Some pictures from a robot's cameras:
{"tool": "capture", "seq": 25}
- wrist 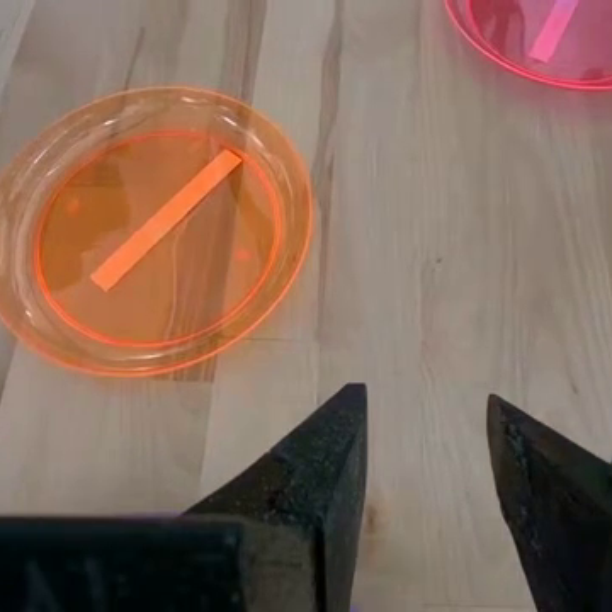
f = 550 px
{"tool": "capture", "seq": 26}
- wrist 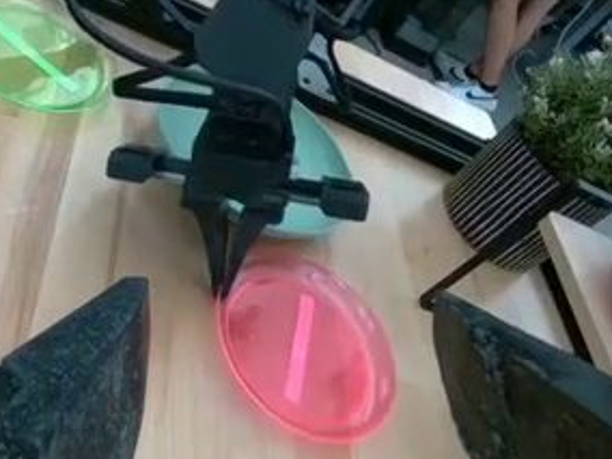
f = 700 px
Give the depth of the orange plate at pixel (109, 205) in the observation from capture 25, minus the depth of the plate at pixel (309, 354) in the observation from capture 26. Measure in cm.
-24.0 cm
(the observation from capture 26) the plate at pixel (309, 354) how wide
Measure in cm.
14.8 cm
